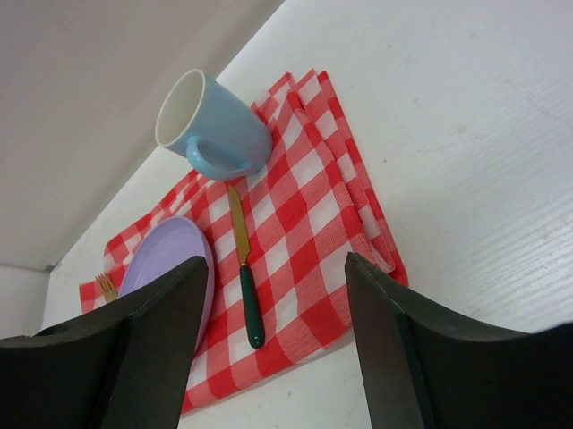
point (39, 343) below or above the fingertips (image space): below
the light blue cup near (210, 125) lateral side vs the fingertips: left
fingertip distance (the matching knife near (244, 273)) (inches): 7.7
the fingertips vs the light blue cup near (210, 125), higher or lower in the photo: lower
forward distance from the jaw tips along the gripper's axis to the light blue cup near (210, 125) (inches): 7.4
